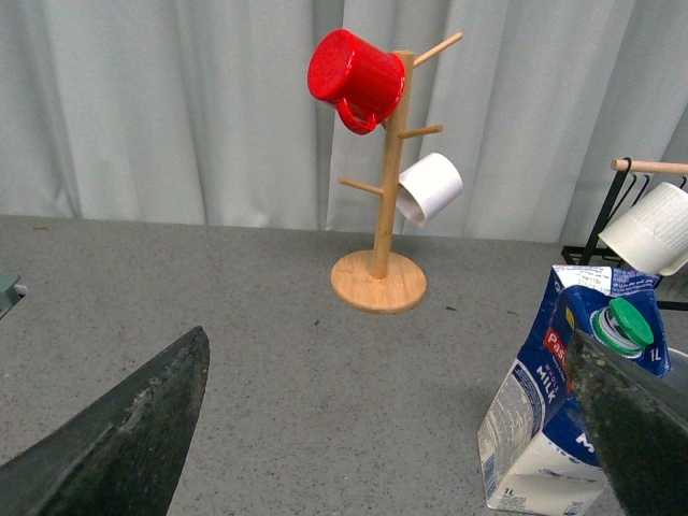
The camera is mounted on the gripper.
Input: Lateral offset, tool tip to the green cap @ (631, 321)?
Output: right: 6.0in
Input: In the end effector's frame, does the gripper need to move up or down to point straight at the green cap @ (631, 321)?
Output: down
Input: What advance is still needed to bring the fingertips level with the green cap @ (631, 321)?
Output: about 4.5in
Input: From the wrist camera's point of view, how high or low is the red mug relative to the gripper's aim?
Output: up: 0.8in
